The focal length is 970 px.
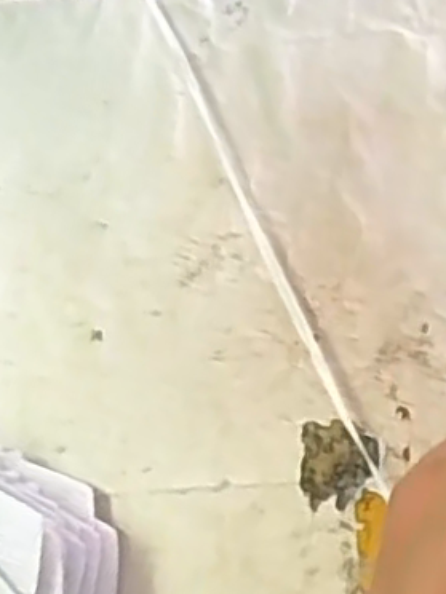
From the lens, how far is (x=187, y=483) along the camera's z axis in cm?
32.0

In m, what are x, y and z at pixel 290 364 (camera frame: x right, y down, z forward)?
(0.023, 0.023, 0.333)

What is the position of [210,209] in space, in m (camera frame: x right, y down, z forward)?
(-0.005, -0.033, 0.366)

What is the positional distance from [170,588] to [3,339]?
10.6 cm

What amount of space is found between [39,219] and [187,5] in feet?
0.395

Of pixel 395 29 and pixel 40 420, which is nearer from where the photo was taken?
pixel 40 420

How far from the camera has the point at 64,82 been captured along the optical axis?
40.4 centimetres

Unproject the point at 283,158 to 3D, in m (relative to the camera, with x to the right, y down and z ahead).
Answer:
(0.024, -0.054, 0.374)

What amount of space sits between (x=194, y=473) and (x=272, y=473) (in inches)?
1.01

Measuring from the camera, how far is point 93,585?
29.2 centimetres

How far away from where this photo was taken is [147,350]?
0.342 metres

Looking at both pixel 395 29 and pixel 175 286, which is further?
pixel 395 29

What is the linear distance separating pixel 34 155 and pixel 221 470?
0.494ft

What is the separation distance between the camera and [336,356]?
333 mm

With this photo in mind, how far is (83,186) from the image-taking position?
1.236 ft

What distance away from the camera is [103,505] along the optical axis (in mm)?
318

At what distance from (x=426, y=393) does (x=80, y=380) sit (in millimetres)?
118

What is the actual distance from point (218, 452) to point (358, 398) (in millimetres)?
50

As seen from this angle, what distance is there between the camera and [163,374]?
338mm

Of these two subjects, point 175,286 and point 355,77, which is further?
point 355,77

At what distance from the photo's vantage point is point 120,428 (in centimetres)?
33.0
